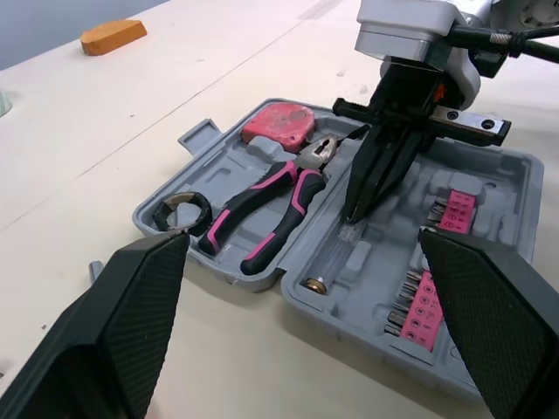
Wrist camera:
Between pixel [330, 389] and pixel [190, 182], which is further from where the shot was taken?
Pixel [190, 182]
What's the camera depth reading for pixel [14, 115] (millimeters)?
Approximately 462 millimetres
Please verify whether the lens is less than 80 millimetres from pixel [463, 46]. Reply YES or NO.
NO
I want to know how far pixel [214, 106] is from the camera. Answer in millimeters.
Approximately 411 millimetres
